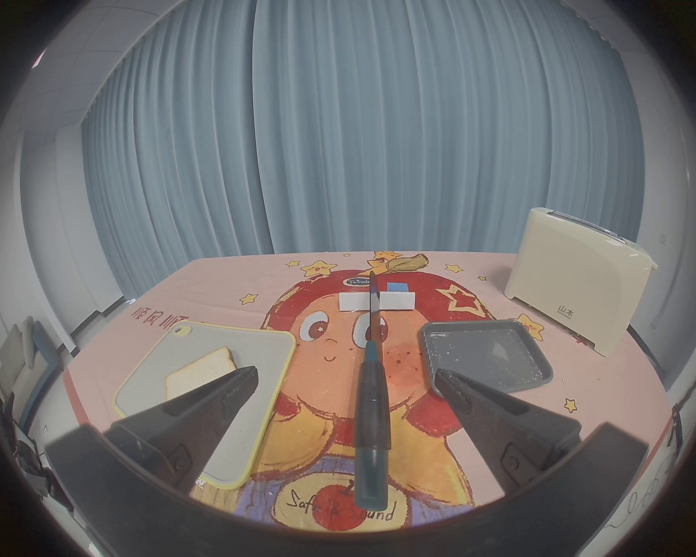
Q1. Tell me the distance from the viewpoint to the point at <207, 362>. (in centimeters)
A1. 19.0 centimeters.

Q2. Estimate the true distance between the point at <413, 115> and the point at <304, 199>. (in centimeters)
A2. 66.8 centimeters.

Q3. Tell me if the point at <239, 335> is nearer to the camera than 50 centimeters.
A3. Yes.

